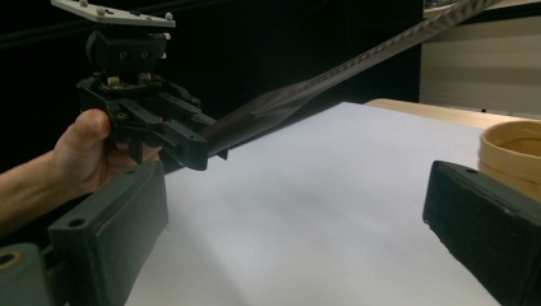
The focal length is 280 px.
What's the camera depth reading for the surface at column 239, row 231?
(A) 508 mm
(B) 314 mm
B
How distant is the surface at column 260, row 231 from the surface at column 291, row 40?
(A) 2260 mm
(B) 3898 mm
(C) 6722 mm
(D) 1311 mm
D
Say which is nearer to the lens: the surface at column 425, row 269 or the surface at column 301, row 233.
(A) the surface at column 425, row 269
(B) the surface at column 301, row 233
A
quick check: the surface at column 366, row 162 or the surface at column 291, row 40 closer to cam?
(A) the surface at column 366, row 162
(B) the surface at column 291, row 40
A
